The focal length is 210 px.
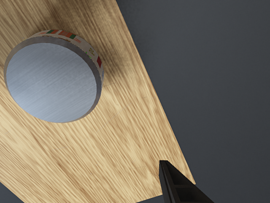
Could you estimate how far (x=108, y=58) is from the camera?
21.1cm

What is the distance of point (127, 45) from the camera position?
0.675 ft

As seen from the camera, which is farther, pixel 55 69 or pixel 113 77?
pixel 113 77

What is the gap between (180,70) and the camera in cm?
22.2

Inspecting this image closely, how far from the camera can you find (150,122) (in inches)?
9.99

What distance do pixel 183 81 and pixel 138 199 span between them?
0.666 ft

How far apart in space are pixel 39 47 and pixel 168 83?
0.130m

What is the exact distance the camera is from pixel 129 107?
24.2cm

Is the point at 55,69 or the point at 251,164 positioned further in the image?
the point at 251,164

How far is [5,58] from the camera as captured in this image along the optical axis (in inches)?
8.17

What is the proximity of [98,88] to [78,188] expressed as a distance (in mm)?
187

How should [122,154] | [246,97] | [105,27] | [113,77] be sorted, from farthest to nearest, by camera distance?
1. [122,154]
2. [246,97]
3. [113,77]
4. [105,27]

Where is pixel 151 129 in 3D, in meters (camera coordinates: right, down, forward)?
(0.020, 0.034, 0.259)

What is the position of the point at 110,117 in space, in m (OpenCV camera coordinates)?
(-0.028, 0.019, 0.247)

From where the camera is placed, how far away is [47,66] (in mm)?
177

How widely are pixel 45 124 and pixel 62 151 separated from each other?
4.5 cm

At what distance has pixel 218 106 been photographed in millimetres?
247

